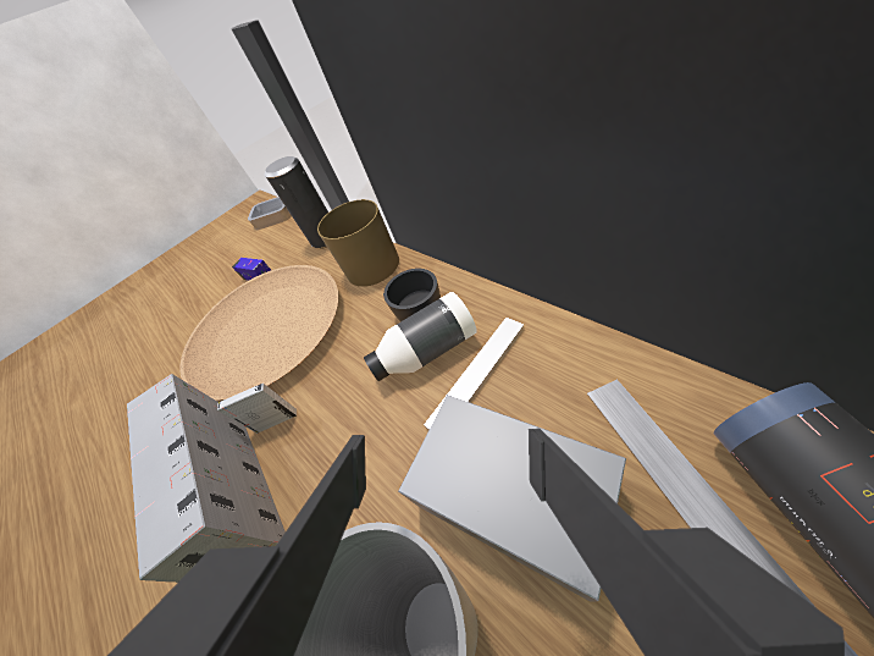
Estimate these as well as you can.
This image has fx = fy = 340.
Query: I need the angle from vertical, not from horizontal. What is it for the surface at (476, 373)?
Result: about 90°
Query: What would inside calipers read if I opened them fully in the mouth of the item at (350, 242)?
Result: about 8.1 cm
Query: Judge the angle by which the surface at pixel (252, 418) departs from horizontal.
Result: about 90°
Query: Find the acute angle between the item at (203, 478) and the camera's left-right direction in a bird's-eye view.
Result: about 51°
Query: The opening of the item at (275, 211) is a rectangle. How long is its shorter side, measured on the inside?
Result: about 5.2 cm
